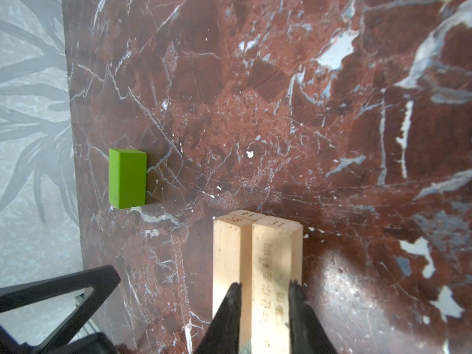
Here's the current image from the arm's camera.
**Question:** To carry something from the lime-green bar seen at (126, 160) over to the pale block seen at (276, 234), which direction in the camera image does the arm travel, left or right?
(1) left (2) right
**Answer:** (2) right

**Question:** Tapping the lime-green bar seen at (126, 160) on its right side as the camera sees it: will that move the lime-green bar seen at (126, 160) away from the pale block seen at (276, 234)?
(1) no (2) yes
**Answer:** (2) yes

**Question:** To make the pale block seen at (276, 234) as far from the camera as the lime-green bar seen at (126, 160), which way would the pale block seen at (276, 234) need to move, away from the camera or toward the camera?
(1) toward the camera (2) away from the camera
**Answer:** (2) away from the camera

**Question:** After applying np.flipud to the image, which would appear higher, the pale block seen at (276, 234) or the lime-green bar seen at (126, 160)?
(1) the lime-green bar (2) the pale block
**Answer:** (2) the pale block

